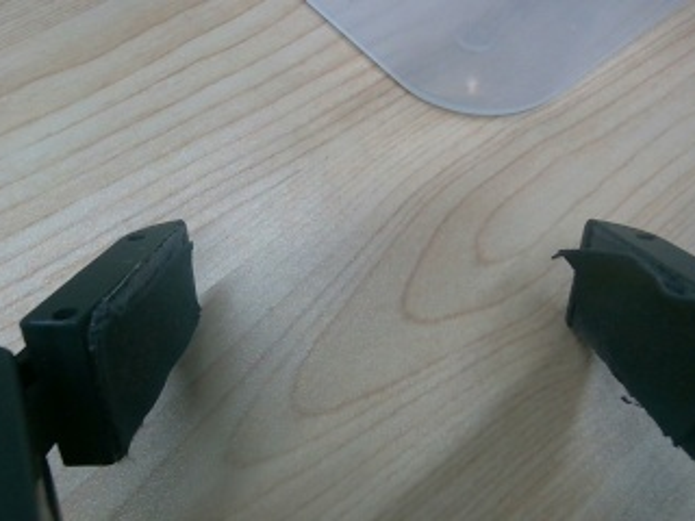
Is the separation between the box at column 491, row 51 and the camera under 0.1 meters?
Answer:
no
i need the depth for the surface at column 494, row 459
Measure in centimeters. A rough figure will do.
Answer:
About 9 centimeters from the camera.
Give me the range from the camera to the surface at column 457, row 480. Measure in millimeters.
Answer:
The depth is 93 millimeters.
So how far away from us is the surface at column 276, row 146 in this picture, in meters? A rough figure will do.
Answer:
Looks like 0.12 meters.
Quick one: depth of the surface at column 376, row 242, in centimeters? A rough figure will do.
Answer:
The surface at column 376, row 242 sits about 11 centimeters away.
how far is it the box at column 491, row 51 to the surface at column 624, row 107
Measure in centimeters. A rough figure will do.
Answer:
It's about 4 centimeters.
